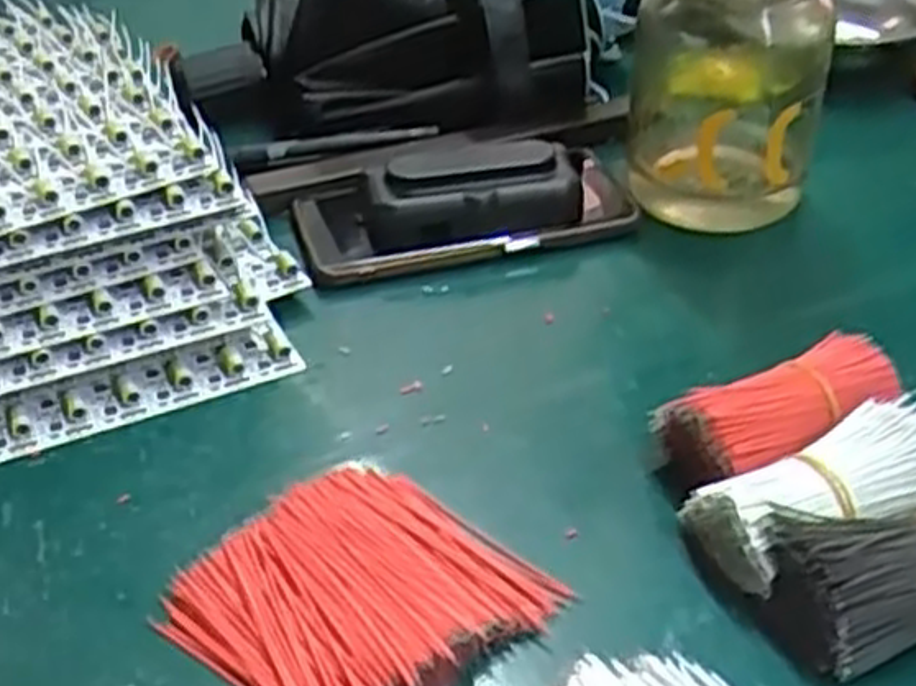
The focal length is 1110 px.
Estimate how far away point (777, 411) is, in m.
0.391
